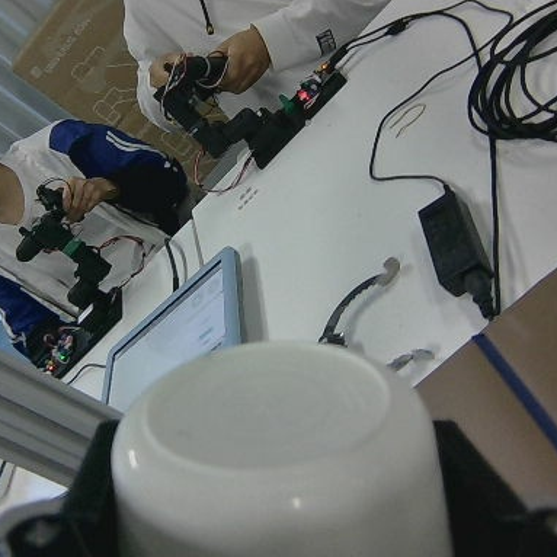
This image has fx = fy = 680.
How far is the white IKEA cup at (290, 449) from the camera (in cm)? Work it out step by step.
Real size ≈ 5.6 cm
Edges: (112, 449), (435, 449)
Size in pixels = 435 − 112 = 323 px
Distance from the camera = focal length × real size / size in pixels = 680 × 5.6 / 323 = 11.8 cm
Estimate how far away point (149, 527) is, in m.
0.108
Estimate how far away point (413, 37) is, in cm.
98.2
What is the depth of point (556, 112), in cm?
67.7
